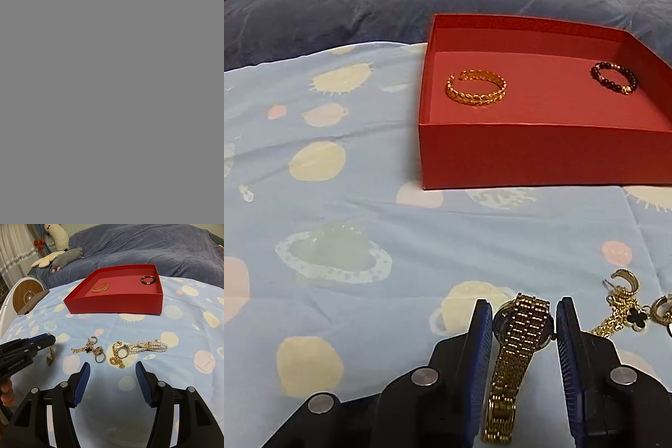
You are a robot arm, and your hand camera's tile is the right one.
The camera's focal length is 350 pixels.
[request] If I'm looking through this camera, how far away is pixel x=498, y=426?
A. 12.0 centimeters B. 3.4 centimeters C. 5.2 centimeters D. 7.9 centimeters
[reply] A
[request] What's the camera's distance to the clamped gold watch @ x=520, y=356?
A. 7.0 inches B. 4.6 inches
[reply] B
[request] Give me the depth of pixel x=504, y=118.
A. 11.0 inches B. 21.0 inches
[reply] A
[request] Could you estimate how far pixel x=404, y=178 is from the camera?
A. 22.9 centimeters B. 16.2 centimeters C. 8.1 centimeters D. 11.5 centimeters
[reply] A
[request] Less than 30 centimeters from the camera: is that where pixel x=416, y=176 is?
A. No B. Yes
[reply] B
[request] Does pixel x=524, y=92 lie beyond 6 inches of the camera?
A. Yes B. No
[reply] A
